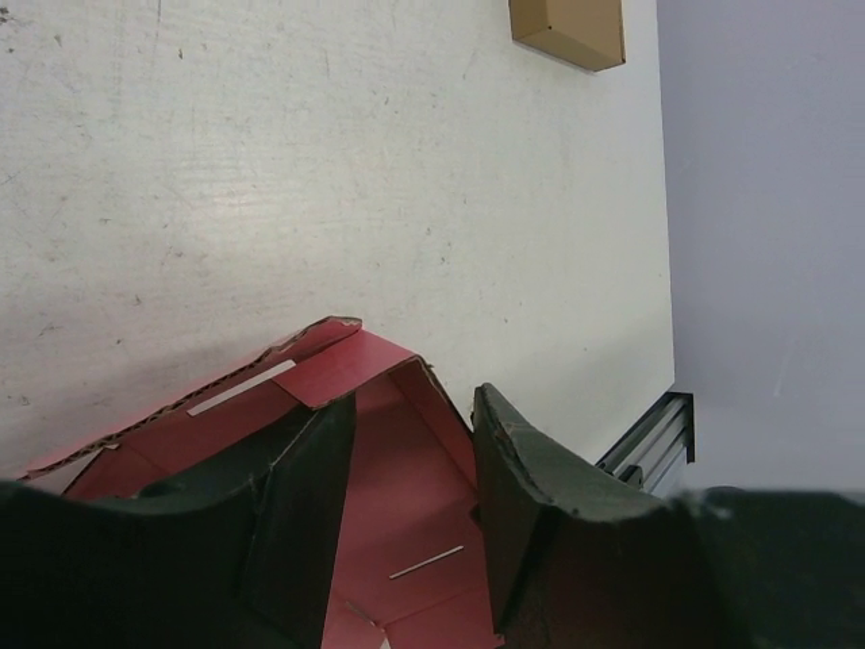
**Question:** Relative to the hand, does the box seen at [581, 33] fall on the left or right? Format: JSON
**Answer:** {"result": "right"}

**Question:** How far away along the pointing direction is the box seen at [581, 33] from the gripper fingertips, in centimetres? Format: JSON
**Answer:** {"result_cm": 29.9}

